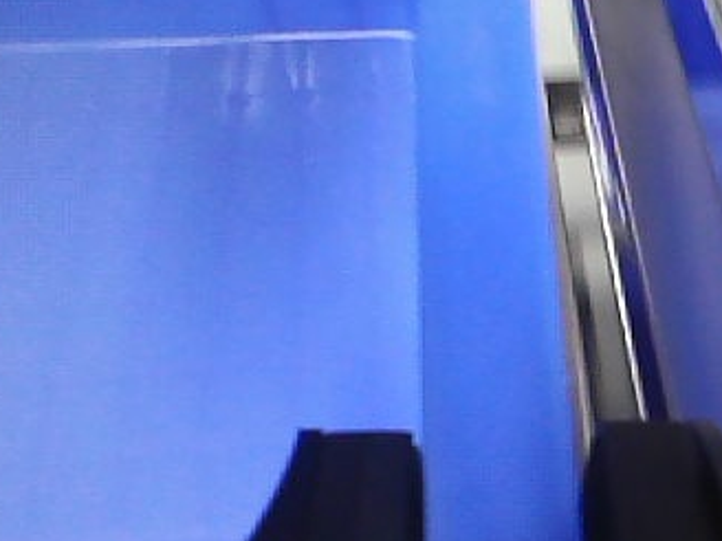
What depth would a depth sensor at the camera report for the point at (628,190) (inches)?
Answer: 14.8 inches
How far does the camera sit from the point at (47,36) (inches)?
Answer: 13.2 inches
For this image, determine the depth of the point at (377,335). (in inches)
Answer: 11.5 inches
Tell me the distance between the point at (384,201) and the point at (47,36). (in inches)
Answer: 4.5 inches
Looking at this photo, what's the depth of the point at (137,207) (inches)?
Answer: 12.1 inches
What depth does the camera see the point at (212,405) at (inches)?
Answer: 10.9 inches
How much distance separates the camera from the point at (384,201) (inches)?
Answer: 12.2 inches
